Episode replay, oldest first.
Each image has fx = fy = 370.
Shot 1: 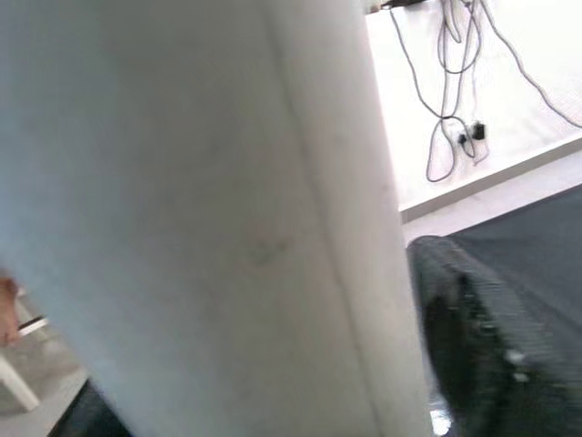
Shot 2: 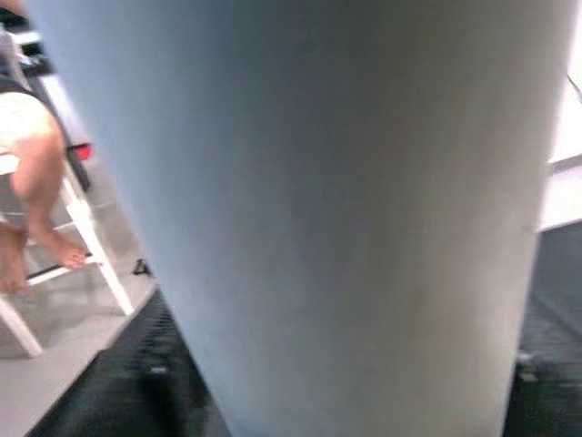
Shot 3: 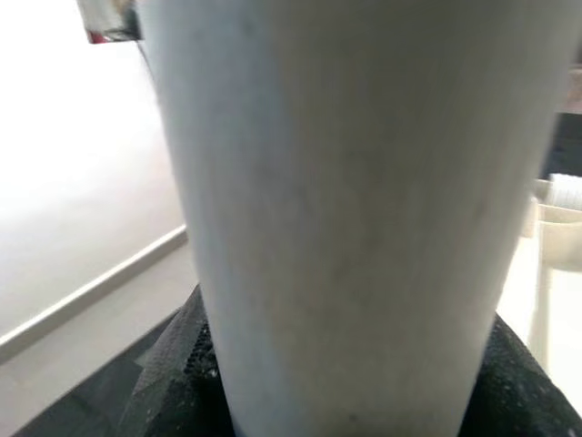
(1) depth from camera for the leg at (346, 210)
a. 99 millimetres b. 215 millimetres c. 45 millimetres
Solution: c. 45 millimetres
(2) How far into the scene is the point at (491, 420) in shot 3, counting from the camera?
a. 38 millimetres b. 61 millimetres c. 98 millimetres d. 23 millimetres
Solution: b. 61 millimetres
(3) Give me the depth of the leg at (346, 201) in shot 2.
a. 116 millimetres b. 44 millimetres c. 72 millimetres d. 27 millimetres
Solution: b. 44 millimetres
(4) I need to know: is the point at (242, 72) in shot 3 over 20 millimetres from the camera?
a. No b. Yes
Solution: b. Yes
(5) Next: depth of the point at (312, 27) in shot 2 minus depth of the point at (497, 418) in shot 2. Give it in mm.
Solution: -27 millimetres
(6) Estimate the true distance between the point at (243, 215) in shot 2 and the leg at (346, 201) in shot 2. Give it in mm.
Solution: 13 millimetres
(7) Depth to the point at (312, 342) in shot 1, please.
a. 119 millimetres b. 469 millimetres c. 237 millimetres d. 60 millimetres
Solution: d. 60 millimetres
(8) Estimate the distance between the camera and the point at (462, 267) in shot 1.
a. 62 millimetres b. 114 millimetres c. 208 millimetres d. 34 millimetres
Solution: a. 62 millimetres
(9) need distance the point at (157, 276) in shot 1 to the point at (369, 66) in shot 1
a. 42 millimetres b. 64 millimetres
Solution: a. 42 millimetres
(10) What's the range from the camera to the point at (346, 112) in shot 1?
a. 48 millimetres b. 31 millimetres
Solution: a. 48 millimetres
